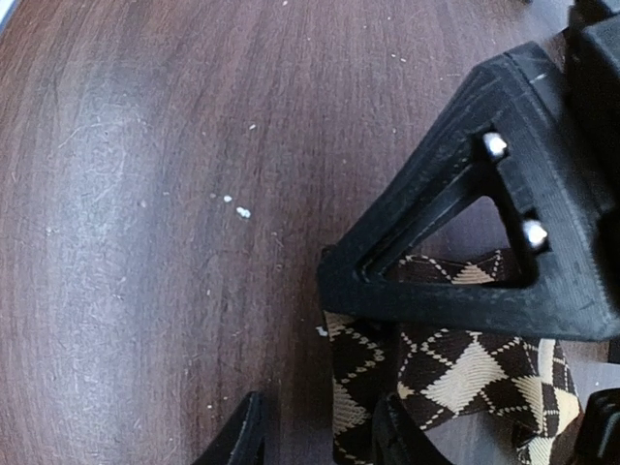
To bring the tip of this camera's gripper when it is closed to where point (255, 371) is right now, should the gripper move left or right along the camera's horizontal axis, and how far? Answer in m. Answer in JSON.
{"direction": "left", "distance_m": 0.022}

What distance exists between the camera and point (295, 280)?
113 millimetres

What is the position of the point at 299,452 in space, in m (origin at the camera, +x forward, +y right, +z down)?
(0.104, -0.006, 0.083)

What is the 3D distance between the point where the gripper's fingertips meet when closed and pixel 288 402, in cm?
1.9

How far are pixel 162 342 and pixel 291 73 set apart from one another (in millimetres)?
112

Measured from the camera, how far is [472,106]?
0.066 meters

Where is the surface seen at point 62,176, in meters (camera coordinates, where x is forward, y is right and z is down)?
(0.090, -0.087, -0.019)

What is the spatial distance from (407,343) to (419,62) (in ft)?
0.445

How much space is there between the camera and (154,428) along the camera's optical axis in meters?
0.089

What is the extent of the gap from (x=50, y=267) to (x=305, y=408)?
0.335 ft

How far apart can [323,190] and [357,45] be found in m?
0.077

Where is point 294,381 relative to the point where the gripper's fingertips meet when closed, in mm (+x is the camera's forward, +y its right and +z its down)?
(15, -9, -2)

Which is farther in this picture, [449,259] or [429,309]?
[449,259]

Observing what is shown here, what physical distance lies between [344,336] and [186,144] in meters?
0.086

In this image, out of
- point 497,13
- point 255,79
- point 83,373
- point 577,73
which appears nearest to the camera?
point 577,73

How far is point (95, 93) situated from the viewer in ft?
0.316

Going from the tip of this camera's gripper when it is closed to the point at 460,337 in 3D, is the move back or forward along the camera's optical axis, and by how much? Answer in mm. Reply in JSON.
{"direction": "forward", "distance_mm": 31}

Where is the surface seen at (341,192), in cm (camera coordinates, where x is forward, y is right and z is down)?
(12.3, 1.0, -1.4)

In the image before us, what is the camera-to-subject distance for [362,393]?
10.0 centimetres

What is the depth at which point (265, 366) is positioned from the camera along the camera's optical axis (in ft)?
0.345

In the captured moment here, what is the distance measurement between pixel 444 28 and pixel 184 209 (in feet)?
0.587

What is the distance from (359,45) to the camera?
0.138 meters

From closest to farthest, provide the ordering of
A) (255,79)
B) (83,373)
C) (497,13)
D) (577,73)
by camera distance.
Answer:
(577,73)
(83,373)
(255,79)
(497,13)

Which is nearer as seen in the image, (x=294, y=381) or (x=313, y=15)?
(x=294, y=381)

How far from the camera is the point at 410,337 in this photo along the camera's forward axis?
118 mm

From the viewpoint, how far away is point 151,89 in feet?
0.342
